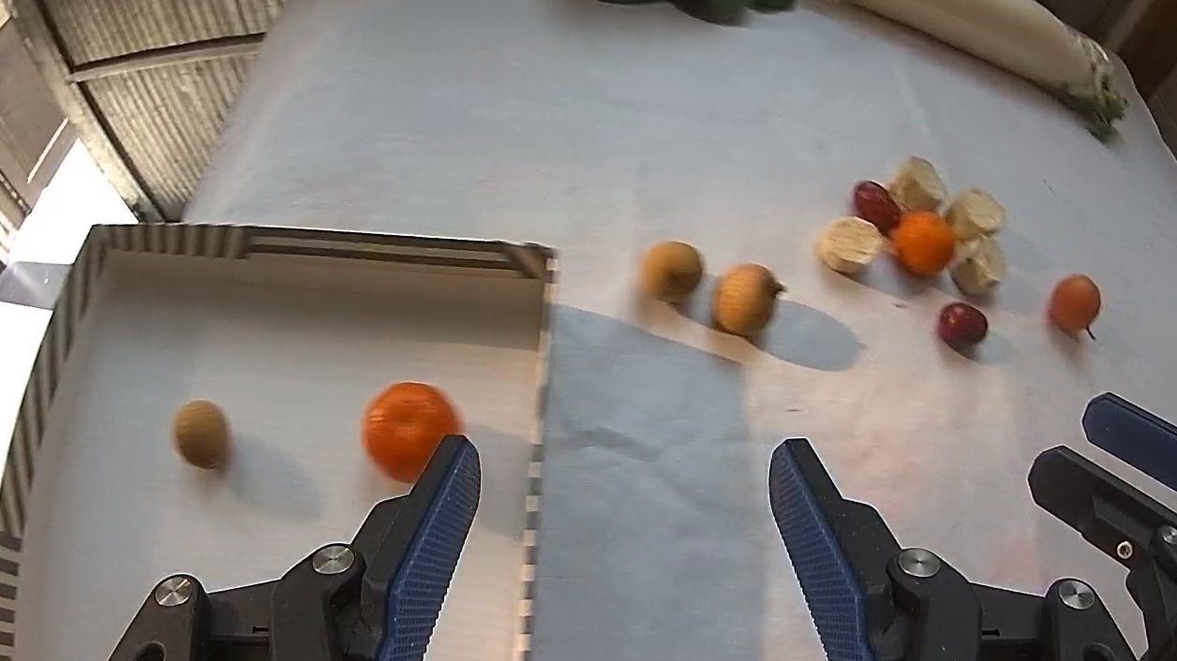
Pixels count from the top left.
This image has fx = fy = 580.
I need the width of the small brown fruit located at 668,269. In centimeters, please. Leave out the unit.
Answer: 2.4
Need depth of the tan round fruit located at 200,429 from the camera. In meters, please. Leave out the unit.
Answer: 0.164
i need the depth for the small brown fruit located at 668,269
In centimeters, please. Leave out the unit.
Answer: 22.3
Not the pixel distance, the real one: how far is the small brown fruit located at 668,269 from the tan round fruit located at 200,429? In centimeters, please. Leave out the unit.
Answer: 18.9
